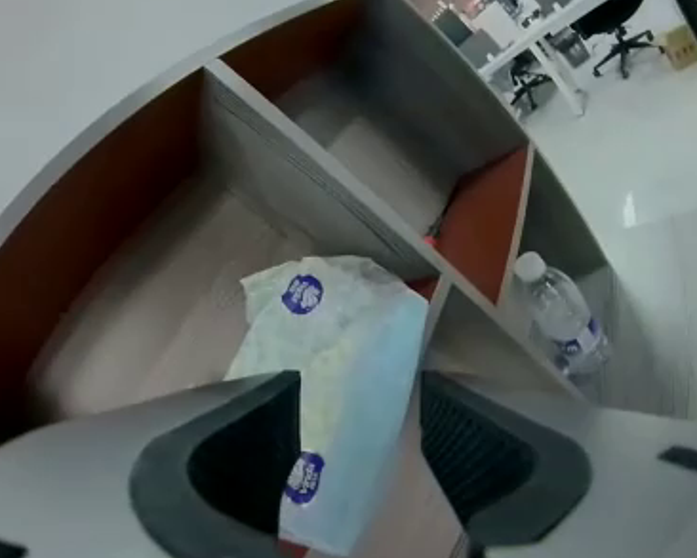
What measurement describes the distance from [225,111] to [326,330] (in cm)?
14.7

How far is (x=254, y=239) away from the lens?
26.3cm

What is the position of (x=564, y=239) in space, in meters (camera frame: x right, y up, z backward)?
(0.347, 0.056, -0.389)

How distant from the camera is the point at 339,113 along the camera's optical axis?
12.78 inches

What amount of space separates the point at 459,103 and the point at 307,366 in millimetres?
351

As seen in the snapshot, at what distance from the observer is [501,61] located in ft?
5.747

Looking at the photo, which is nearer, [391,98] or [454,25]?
[391,98]

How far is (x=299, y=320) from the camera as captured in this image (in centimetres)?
15.8

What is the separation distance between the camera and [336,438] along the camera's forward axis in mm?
126

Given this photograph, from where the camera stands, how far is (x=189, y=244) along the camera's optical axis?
0.770ft

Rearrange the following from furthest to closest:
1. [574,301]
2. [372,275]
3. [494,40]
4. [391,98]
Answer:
[494,40] > [391,98] > [574,301] > [372,275]

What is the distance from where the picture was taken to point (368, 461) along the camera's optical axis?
125 millimetres

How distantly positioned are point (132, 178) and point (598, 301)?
592 millimetres

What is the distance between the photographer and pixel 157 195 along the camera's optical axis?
8.18 inches

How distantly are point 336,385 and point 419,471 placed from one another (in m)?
0.264

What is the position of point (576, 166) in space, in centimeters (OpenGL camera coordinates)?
(191.6, 89.7, -188.4)

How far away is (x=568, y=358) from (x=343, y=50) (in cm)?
51.2

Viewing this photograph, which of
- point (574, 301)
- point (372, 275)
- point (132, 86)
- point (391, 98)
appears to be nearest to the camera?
point (372, 275)

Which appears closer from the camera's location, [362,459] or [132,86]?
[362,459]

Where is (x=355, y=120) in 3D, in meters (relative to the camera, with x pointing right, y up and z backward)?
(0.007, 0.203, -0.334)

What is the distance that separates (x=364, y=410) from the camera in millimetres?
135

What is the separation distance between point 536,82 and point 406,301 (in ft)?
15.260

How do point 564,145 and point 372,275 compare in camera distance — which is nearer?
point 372,275
